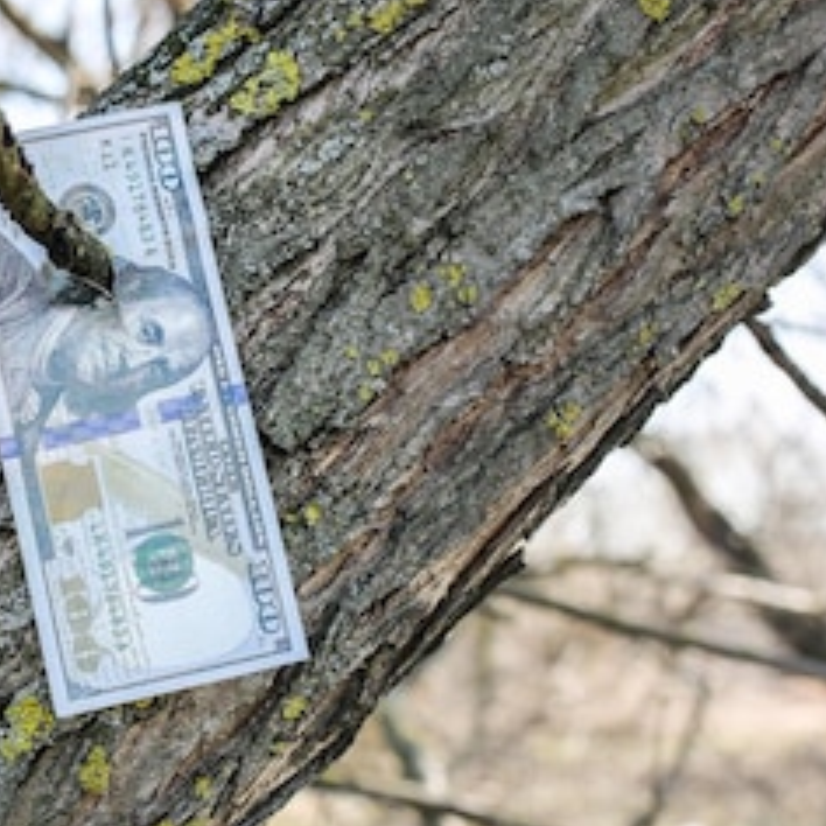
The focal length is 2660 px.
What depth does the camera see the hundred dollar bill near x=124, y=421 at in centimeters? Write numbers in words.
Seventy centimetres

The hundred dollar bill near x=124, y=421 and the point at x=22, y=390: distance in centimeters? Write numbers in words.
Three centimetres

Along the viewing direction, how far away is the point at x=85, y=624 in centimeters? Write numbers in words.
Sixty-nine centimetres

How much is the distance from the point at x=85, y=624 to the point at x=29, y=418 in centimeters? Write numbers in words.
Six centimetres

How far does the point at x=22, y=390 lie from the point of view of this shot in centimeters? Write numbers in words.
Seventy centimetres

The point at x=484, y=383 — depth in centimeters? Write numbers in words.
Sixty-nine centimetres

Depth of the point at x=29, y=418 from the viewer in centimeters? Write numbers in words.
Seventy centimetres

